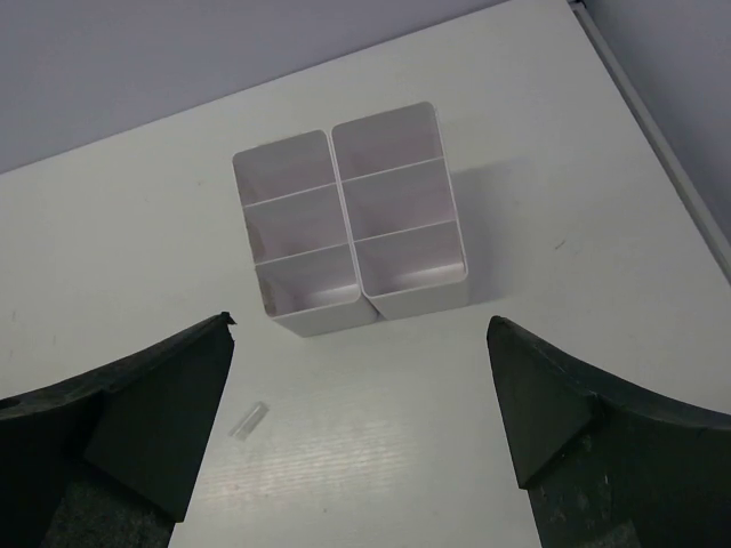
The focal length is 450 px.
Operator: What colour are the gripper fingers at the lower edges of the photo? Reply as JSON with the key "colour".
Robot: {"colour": "black"}
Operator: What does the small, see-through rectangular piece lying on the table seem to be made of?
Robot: Clear plastic
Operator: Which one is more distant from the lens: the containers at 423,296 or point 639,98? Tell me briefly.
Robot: Point 639,98, it's more distant.
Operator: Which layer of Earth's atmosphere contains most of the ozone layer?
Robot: The stratosphere contains most of the ozone layer.
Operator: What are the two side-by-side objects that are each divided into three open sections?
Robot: They are compartment containers, like small organizer bins.
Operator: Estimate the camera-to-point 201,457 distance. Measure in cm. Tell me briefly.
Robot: That's 12.5 cm.
